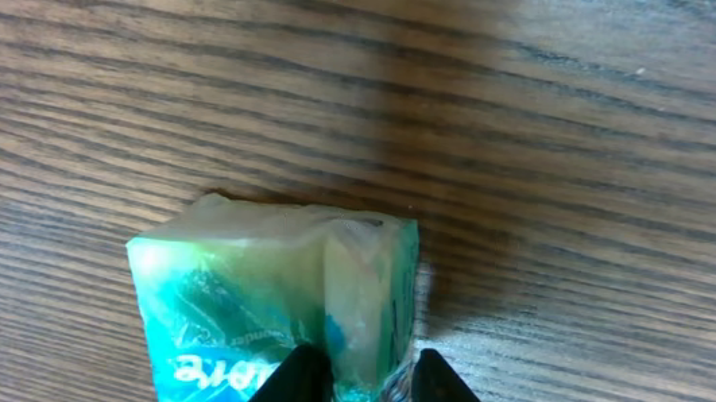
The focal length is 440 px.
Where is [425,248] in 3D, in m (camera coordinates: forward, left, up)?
(0.096, -0.015, -0.011)

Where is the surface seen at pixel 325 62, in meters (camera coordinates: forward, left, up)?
(0.088, 0.006, 0.027)

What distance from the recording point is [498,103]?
84mm

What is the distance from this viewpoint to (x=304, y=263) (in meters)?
0.083

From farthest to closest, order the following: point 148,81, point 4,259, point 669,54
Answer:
point 4,259 → point 148,81 → point 669,54

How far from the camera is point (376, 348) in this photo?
0.083 meters

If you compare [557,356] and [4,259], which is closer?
[557,356]

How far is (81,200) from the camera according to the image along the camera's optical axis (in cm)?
11.1

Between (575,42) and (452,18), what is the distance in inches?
0.88

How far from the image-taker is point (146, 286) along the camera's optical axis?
91 millimetres

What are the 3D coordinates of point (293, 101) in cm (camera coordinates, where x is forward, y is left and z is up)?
(9.2, 1.3, 2.1)

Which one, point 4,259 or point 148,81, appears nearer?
point 148,81

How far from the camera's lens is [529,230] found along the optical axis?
0.297ft

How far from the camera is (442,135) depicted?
0.088 m

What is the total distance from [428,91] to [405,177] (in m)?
0.018

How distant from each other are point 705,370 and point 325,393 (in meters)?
0.083

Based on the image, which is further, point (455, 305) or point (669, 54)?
point (455, 305)

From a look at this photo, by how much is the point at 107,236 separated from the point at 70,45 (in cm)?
4.6

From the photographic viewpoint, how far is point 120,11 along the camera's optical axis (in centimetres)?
9.3

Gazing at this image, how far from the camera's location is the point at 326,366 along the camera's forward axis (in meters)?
0.086

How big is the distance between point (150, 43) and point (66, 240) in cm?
6.0

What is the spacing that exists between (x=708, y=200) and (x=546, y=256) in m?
0.031

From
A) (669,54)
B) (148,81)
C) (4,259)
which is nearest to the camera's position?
(669,54)
